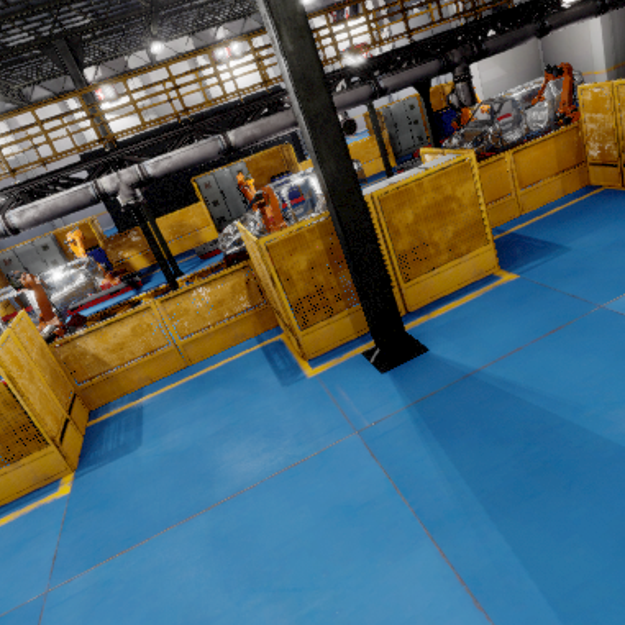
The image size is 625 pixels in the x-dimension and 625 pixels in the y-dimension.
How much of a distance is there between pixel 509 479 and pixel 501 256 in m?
5.90

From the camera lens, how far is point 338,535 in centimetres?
537

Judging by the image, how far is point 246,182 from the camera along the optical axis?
1693 centimetres

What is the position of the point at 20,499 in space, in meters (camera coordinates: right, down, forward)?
(-4.39, 2.84, 8.31)

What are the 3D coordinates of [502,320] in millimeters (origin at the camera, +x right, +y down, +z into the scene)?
(2972, 128, 7934)

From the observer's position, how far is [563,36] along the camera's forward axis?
2067 cm

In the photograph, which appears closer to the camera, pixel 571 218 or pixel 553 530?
pixel 553 530

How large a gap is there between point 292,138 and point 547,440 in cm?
2417

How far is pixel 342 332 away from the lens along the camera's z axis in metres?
9.09

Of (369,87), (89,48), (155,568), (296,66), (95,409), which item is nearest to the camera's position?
(155,568)

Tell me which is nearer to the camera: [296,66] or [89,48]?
[296,66]

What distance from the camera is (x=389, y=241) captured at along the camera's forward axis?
28.9 feet

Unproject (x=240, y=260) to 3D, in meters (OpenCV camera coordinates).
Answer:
(-2.02, -1.51, 15.36)

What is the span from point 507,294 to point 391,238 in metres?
2.18

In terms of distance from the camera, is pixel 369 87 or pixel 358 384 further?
pixel 369 87

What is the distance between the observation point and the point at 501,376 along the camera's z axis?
6.72 metres

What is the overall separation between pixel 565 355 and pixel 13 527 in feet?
26.0

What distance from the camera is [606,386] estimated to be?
19.2 ft

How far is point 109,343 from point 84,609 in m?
5.21

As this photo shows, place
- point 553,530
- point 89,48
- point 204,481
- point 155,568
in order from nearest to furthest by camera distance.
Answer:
1. point 553,530
2. point 155,568
3. point 204,481
4. point 89,48

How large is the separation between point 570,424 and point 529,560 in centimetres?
178

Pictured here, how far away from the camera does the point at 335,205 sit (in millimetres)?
7088

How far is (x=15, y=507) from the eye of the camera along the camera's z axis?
814 cm
